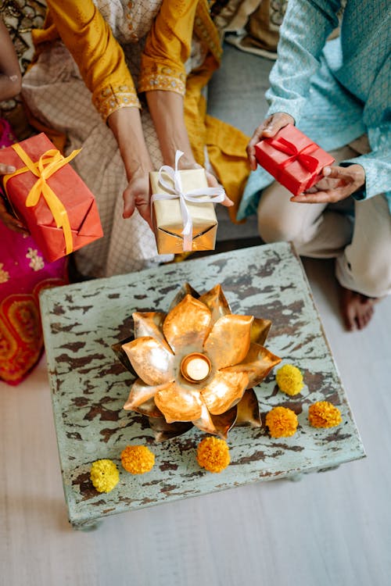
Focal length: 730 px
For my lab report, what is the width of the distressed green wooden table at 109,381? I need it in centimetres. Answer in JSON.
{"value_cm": 48.8}
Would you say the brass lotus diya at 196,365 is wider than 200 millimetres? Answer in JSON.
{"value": true}
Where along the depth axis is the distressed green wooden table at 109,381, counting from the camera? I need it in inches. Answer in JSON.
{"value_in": 49.5}
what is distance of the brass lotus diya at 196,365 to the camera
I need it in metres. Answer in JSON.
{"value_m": 1.189}
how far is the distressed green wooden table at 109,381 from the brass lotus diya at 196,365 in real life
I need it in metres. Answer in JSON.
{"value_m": 0.170}
